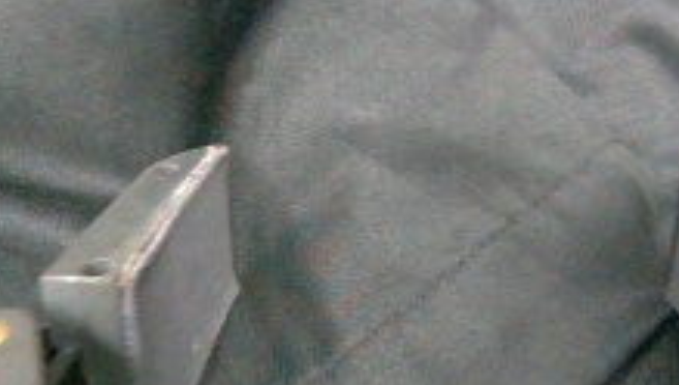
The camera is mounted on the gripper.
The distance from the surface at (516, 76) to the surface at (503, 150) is 2.3 cm.
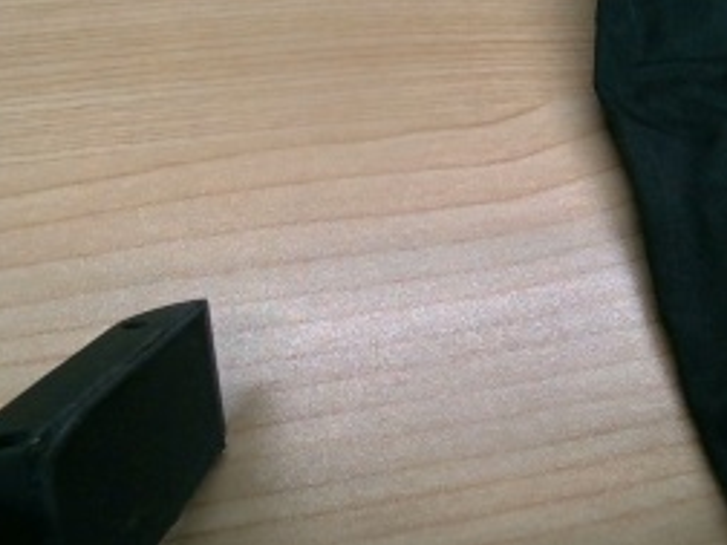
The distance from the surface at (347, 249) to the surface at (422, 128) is 3.1 cm.
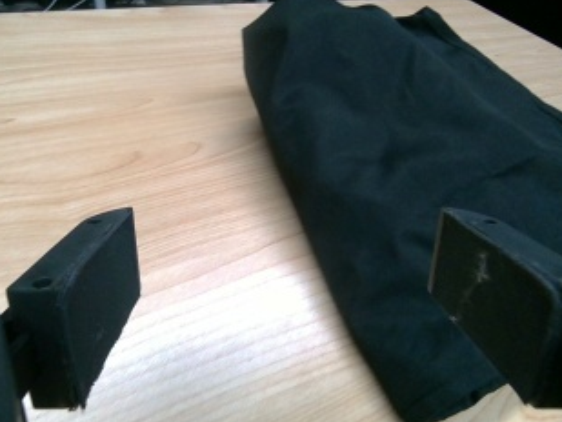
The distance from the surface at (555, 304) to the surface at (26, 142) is 28.1 cm.
